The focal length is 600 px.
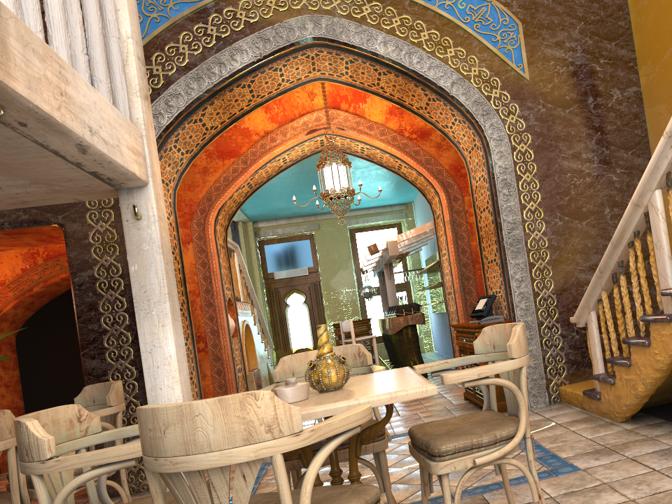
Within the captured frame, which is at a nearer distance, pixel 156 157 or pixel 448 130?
pixel 156 157

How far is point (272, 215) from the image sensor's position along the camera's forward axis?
56.3 feet

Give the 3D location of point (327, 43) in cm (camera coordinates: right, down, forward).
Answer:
(-10, -227, 689)

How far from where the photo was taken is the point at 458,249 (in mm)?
9787

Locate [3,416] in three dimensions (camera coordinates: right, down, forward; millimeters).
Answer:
(-1712, 899, 3701)

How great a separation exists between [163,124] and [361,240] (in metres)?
11.4

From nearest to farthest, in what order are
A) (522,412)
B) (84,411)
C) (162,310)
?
(522,412) → (84,411) → (162,310)

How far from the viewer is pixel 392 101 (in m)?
7.87

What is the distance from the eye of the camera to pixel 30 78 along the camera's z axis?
3001 mm

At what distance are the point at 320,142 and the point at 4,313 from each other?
512cm

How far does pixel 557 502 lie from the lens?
134 inches

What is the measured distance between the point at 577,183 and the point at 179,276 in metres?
4.70

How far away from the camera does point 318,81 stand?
26.2 ft

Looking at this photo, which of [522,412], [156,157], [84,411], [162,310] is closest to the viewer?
[522,412]

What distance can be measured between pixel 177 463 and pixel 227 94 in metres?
5.64

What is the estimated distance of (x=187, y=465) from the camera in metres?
2.01

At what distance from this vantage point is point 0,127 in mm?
3199

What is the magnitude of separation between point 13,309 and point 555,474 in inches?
335

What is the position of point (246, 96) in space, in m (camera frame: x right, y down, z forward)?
(-0.99, -1.77, 7.43)

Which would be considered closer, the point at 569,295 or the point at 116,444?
the point at 116,444

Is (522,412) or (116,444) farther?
(116,444)

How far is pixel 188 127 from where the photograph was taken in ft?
23.3

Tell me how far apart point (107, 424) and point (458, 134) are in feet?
16.2
